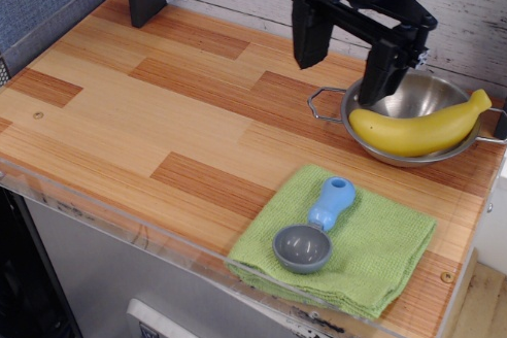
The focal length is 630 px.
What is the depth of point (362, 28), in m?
0.372
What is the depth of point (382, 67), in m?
0.360
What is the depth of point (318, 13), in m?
0.394
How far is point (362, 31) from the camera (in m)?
0.373
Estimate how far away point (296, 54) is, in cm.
41.2
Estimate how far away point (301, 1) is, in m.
0.387
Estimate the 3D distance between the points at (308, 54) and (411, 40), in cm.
7.7
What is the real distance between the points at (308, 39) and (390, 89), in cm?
6.1
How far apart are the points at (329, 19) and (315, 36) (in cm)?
2.2
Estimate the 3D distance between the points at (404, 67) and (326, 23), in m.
0.062
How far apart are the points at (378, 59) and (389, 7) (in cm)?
2.9
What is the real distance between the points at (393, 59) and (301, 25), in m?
0.068
